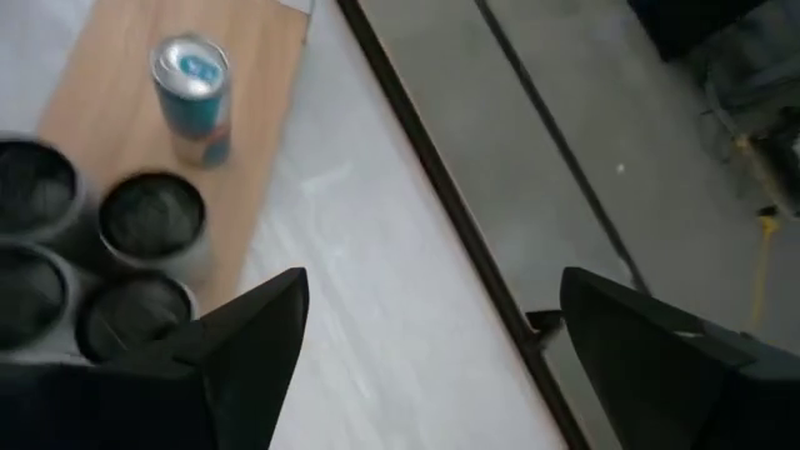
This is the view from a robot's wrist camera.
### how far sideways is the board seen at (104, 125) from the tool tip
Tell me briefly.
Close to 11.2 in to the left.

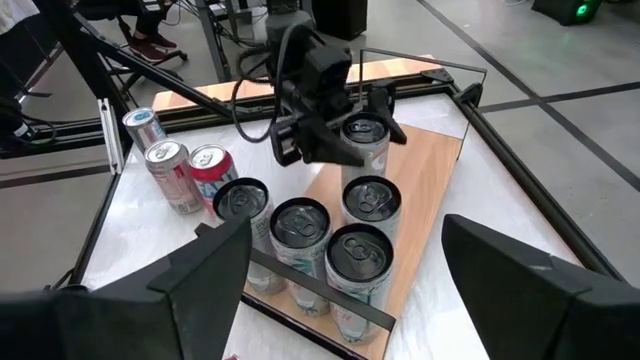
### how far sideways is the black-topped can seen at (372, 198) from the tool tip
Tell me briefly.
Close to 1.5 in to the right.

